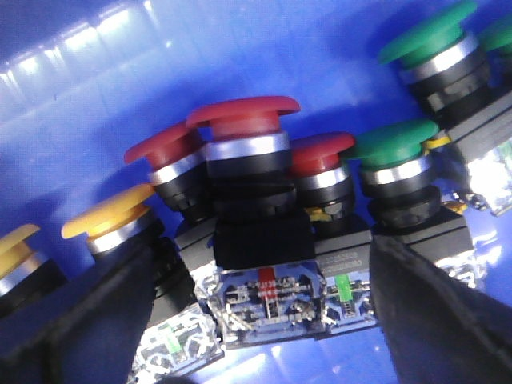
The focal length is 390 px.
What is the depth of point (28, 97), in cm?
17.2
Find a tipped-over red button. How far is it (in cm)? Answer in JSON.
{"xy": [315, 152], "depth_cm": 14.6}
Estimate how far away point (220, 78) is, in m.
0.174
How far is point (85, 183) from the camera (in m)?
0.174
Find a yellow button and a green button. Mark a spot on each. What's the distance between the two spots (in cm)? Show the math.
Yellow button: at (123, 208), depth ≈ 14.6 cm
Green button: at (436, 34), depth ≈ 14.5 cm
Gap across the image ≈ 13.2 cm
Depth gap = 14.6 − 14.5 = 0.1 cm
Total distance = √(gap across the image² + depth gap²) = √(13.2² + 0.1²) = 13.2 cm
